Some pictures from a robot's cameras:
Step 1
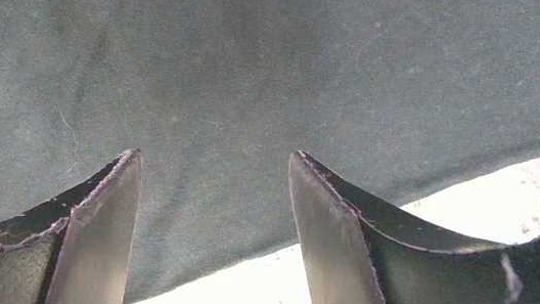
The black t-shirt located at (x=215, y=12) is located 5.7 cm from the end effector's fingertips.
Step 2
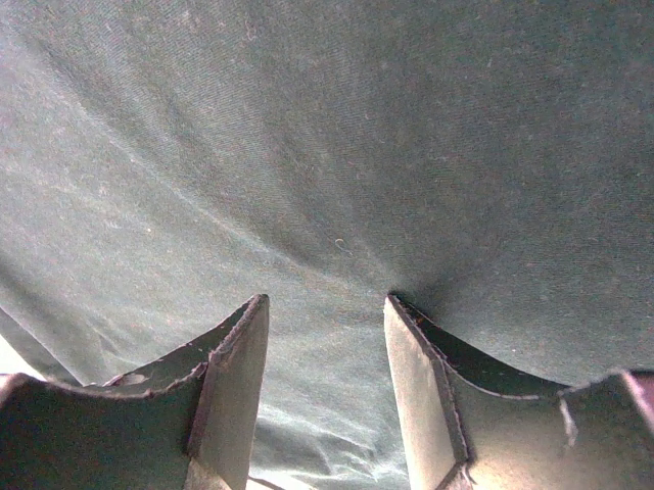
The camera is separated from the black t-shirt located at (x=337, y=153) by 11.3 cm.
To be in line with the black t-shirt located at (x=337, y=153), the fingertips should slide 0.4 cm to the right.
